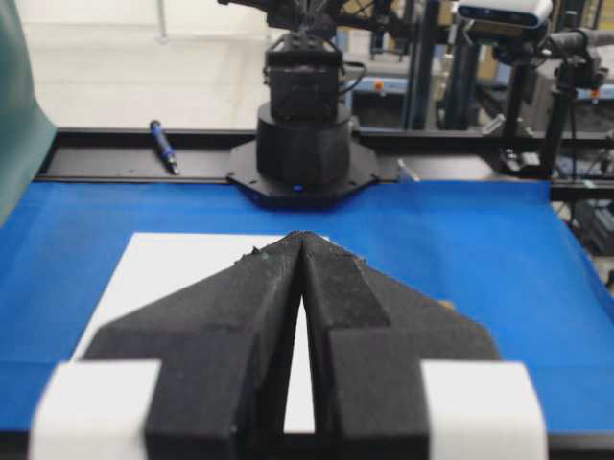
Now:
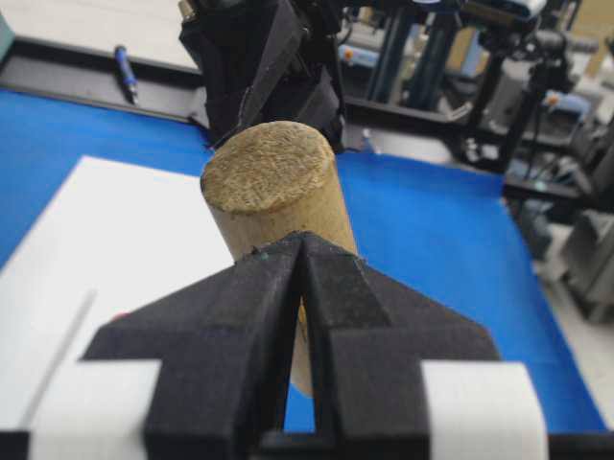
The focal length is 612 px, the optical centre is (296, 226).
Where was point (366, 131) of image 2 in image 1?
[400, 161]
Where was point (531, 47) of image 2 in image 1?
[547, 52]
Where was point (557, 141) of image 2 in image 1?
[599, 135]
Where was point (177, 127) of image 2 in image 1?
[216, 190]
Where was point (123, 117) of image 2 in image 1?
[165, 188]
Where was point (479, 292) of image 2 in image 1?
[539, 304]
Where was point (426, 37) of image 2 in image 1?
[450, 56]
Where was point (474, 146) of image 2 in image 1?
[513, 155]
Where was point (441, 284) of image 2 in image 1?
[499, 301]
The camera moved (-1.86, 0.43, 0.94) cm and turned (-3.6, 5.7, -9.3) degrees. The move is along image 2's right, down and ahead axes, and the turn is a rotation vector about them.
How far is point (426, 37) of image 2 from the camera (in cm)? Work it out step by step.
Same point in image 1: (450, 56)
Lens distortion: small
Without the rotation = (450, 56) rotated by (3.6, -5.7, 9.3) degrees = (417, 41)
Disparity in x = 417 - 426 = -9 px, too small to triangulate
Depth by eye ≈ 179.1 cm
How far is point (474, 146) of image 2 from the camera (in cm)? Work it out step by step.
Same point in image 1: (513, 155)
Lens distortion: small
Without the rotation = (513, 155) rotated by (3.6, -5.7, 9.3) degrees = (460, 149)
Disparity in x = 460 - 474 = -14 px
Pixels from centre = 460 - 296 = 164 px
Depth = (focal length × move right - pixels from centre × move ahead) / disparity = (612 × (-1.86) - 164 × 0.94) / (-14) = (-1138.32 - 154.16) / (-14) = -1292.48 / (-14) = 92.3 cm
